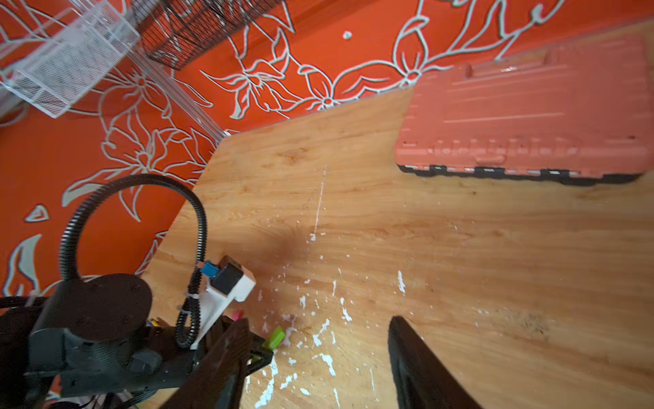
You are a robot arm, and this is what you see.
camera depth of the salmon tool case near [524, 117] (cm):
29.6
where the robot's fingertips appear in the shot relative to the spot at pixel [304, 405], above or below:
above
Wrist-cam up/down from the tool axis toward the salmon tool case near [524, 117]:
up
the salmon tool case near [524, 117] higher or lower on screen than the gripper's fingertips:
higher
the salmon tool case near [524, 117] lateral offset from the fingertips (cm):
right by 26.1
